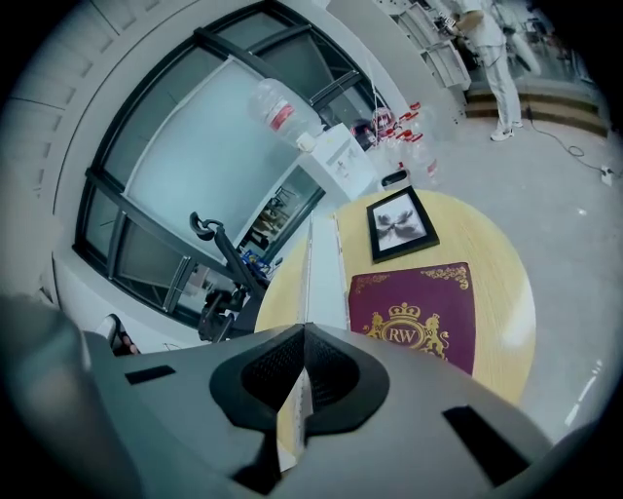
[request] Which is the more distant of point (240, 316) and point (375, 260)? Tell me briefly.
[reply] Point (240, 316) is farther.
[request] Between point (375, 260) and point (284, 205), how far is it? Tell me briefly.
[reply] roughly 150.9 centimeters
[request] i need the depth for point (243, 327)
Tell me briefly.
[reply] About 100.7 centimeters from the camera.
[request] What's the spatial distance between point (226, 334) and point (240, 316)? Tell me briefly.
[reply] About 57.8 centimeters, straight-line.
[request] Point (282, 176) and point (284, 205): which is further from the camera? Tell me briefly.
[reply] The more distant is point (284, 205).
